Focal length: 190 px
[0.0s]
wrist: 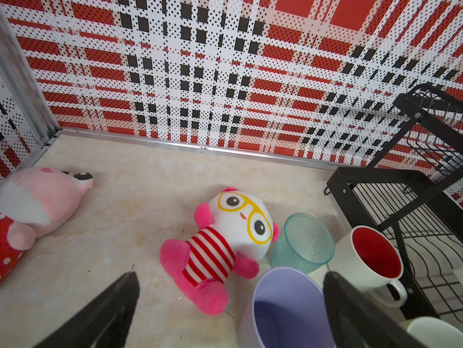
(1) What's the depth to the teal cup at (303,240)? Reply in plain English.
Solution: Somewhere near 288mm.
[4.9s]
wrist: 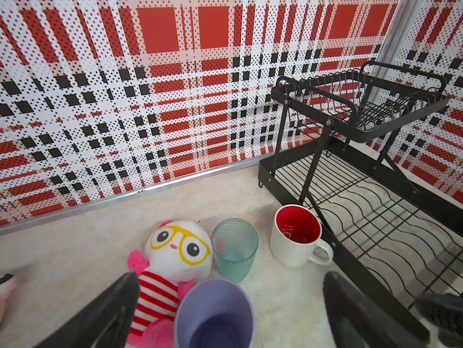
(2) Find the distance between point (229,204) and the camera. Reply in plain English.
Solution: About 502mm.
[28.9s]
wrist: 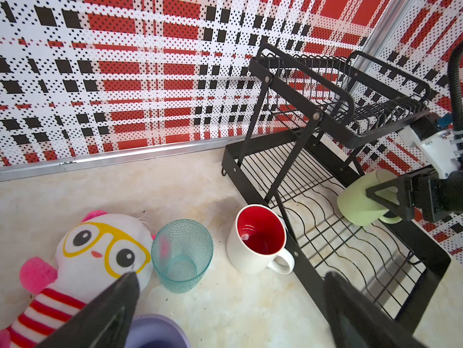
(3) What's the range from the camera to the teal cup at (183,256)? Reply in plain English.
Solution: Around 330mm.
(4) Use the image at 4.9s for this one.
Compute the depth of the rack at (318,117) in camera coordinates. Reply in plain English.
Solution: Depth: 325mm.
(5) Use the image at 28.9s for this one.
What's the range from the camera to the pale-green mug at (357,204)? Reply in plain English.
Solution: Somewhere near 406mm.
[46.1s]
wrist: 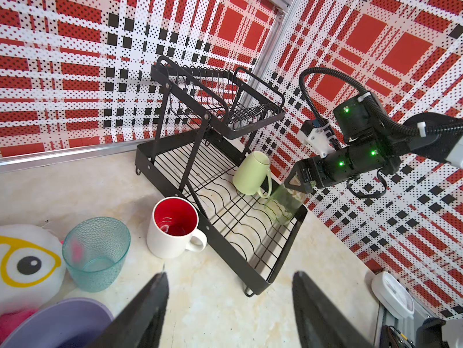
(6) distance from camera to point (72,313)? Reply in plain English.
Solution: It's roughly 201mm from the lens.
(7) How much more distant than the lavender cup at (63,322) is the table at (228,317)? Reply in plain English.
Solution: My estimate is 154mm.
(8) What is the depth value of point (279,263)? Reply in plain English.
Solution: Looks like 422mm.
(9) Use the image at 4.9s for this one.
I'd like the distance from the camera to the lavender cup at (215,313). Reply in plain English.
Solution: Roughly 286mm from the viewpoint.
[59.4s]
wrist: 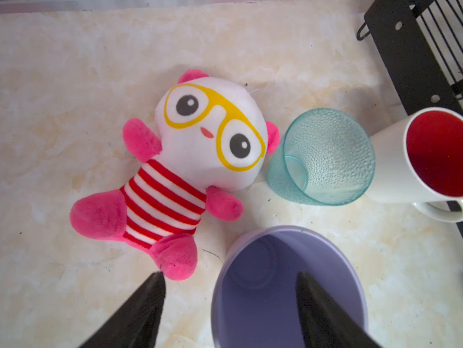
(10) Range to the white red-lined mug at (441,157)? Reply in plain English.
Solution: It's 218mm away.
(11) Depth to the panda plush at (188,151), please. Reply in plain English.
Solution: Roughly 169mm from the viewpoint.
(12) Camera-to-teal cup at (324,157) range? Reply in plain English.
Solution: Somewhere near 217mm.
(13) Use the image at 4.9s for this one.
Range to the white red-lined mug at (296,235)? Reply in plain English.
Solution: The camera is 417mm from the white red-lined mug at (296,235).
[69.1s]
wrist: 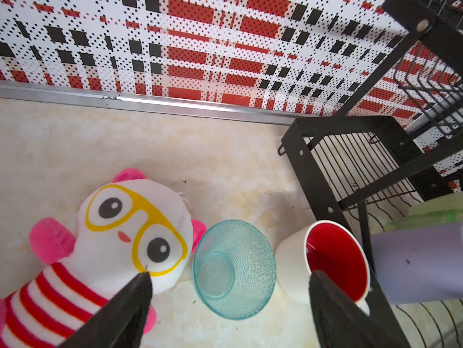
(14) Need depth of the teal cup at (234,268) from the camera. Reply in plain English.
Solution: Close to 260mm.
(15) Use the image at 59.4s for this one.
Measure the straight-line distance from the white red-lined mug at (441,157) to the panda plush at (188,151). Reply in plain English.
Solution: Estimated: 274mm.
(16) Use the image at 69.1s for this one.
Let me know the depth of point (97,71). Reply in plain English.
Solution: Depth: 345mm.
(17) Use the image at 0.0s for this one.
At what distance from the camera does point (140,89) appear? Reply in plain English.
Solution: About 453mm.
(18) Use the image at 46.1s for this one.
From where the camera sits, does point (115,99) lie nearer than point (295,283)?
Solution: No
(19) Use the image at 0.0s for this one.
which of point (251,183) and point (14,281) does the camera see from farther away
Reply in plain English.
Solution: Farther: point (251,183)
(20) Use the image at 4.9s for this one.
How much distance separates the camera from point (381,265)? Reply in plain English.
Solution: It's about 388mm away.
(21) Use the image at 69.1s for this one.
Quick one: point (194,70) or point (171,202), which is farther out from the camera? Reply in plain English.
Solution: Point (194,70) is further.
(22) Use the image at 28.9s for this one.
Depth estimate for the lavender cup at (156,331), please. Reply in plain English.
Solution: The camera is 198mm from the lavender cup at (156,331).
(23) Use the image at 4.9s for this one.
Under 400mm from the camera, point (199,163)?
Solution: No
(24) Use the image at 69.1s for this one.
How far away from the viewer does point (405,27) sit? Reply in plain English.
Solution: Somewhere near 186mm.
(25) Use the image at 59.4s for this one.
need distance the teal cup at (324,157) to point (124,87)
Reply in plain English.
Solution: Roughly 266mm in a straight line.
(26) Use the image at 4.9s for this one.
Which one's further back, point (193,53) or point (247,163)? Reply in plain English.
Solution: The farther one is point (247,163).
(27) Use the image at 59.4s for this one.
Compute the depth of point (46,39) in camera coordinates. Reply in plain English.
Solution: Around 262mm.
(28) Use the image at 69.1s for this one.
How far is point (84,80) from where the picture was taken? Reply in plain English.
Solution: Looks like 353mm.
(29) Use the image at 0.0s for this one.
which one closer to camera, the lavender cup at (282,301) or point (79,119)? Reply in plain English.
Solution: The lavender cup at (282,301) is closer.
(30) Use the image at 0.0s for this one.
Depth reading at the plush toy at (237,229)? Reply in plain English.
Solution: I'd say 301mm.
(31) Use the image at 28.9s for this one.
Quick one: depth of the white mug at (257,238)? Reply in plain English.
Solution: Roughly 375mm from the viewpoint.
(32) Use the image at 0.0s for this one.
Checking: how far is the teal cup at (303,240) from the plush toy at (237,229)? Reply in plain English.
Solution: Around 98mm, point to point.
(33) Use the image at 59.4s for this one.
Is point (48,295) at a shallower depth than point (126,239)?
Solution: No
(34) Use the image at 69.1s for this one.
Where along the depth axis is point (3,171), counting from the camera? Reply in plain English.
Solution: 243mm, roughly.
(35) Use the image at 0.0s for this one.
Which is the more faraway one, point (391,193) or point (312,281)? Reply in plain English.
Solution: It would be point (391,193).
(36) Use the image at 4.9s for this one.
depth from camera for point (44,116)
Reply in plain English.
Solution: I'd say 386mm.
